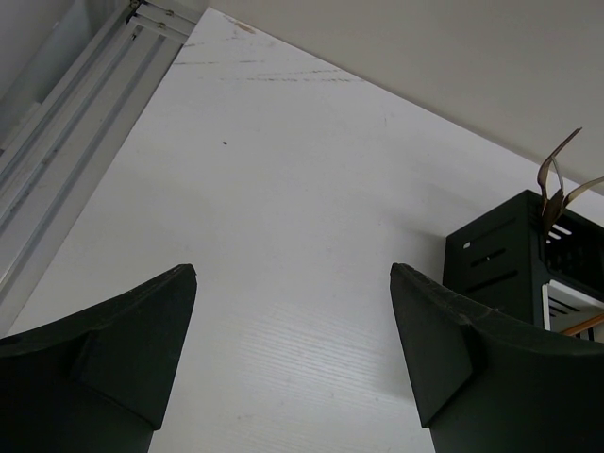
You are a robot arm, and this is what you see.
How far from the camera would you say pixel [13, 218] is in cm? Roughly is fine.
34 centimetres
What's the distance between pixel [334, 186] and pixel [454, 146] in cm? Roughly is fine.
24 centimetres
Let me know the depth of pixel [3, 290]. I need it in cm. Roughly is fine.
31 centimetres
How far is pixel [334, 186] from where the picture was taken in cm? Roughly is fine.
46 centimetres
